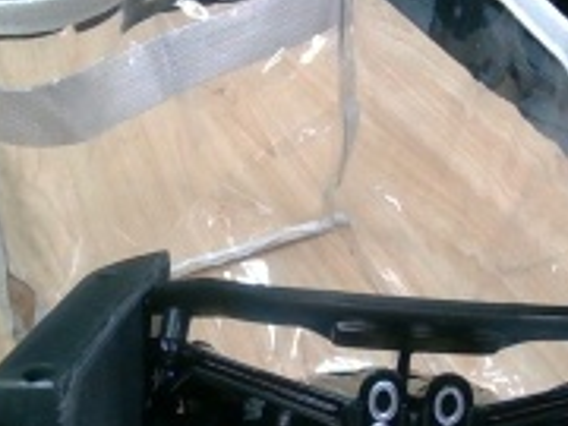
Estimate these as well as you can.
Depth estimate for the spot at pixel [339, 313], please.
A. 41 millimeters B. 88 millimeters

B. 88 millimeters

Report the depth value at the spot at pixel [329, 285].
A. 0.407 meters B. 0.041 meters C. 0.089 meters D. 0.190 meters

A. 0.407 meters

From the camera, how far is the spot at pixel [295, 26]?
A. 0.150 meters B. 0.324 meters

B. 0.324 meters

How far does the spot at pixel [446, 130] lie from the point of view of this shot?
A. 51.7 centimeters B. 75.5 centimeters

A. 51.7 centimeters

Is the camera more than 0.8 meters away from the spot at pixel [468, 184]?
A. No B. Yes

A. No

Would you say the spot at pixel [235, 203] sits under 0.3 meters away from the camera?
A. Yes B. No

B. No

